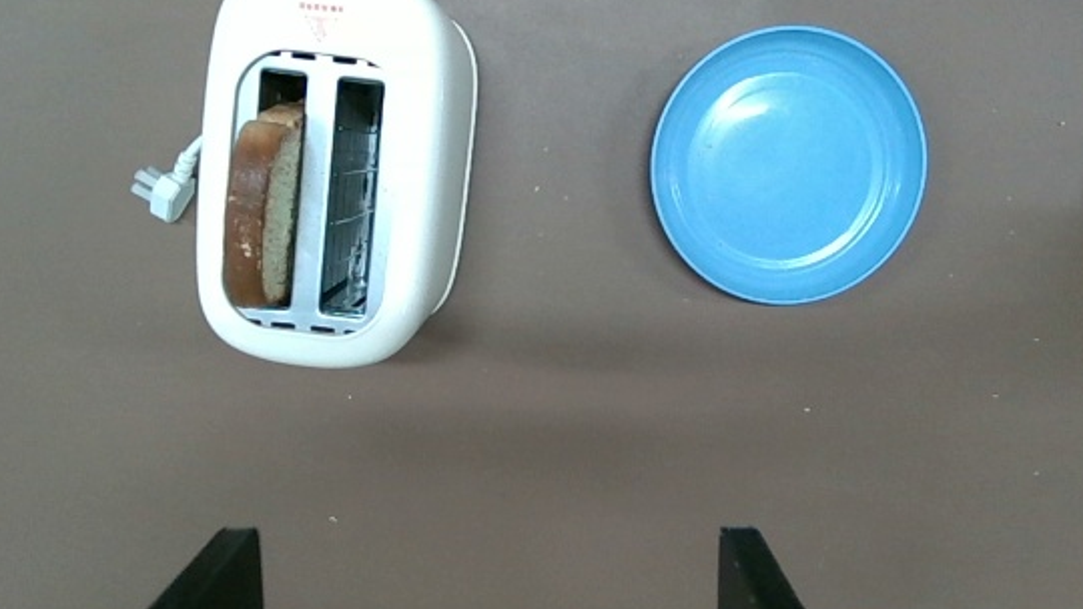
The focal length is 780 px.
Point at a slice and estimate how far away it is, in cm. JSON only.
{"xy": [261, 211], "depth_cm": 37.4}
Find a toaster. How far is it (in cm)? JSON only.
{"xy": [345, 41], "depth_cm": 40.1}
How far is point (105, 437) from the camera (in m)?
0.597
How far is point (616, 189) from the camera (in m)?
0.576
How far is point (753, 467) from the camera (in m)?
0.603
